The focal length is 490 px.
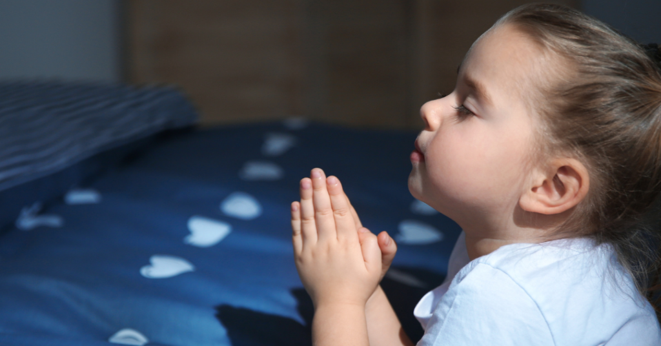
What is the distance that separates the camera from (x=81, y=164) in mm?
1087

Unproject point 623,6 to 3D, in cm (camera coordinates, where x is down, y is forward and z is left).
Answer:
(-28, 84, -50)

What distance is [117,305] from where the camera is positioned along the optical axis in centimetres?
68

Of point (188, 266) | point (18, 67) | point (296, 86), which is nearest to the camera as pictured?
point (188, 266)

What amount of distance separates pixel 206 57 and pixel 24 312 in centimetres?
222

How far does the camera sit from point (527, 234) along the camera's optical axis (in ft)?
1.89

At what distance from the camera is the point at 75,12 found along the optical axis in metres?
2.08

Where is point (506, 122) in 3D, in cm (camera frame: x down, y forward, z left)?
(-5, 53, -19)

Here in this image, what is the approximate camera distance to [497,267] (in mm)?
505

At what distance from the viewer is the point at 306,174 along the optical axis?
3.99 ft

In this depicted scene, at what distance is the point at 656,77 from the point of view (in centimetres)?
52

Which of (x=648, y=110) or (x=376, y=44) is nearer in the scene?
(x=648, y=110)

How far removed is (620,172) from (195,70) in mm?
2496

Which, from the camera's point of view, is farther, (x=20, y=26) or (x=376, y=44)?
(x=376, y=44)

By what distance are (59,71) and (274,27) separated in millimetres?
1148

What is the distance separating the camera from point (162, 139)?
1472 millimetres

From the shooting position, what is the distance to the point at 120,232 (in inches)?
36.2

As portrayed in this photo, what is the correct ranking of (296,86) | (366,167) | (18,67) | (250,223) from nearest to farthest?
(250,223), (366,167), (18,67), (296,86)

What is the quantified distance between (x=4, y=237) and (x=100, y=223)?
0.51ft

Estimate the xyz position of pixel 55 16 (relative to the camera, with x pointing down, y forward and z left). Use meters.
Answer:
(-0.62, 1.95, 1.09)

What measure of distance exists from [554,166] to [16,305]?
0.71m

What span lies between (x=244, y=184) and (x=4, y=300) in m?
0.54

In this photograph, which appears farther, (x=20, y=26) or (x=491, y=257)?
(x=20, y=26)
